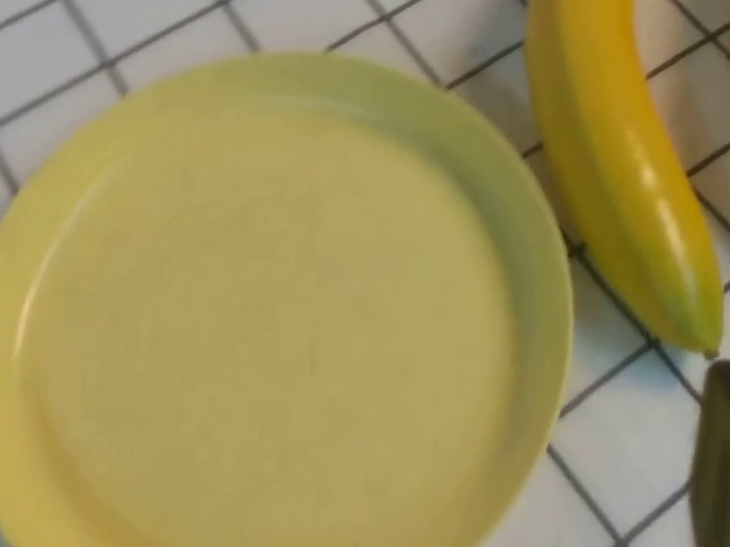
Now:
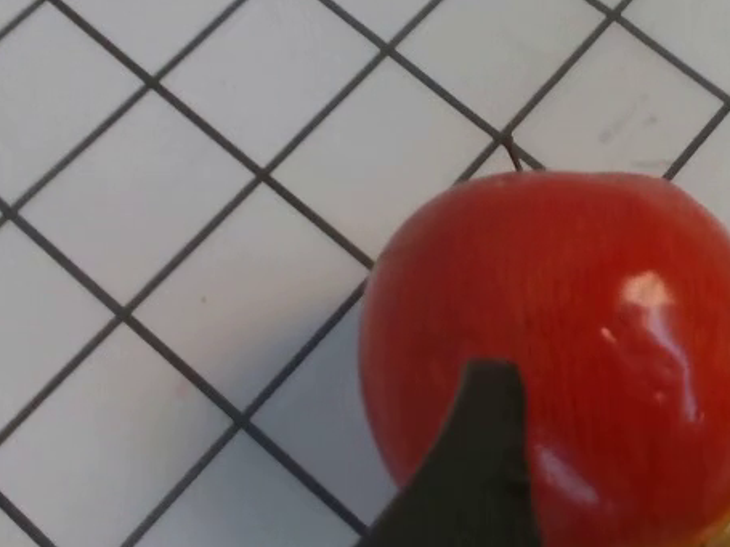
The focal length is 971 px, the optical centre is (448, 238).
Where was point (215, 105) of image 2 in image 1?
out of view
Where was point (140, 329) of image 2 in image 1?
out of view
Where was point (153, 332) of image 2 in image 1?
out of view
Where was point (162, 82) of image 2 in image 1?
out of view
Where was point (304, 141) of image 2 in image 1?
out of view
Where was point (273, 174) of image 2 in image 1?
out of view
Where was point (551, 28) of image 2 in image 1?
out of view
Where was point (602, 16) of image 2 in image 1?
out of view
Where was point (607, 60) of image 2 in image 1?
out of view
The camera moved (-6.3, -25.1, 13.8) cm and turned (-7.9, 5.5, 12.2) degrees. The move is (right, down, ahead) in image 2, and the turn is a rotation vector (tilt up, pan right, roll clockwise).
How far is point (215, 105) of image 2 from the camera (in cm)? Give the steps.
Same point in image 1: out of view, so can't triangulate
Estimated depth ≈ 28.0 cm
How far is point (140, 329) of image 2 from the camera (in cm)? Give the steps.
Same point in image 1: out of view, so can't triangulate
Estimated depth ≈ 25.8 cm
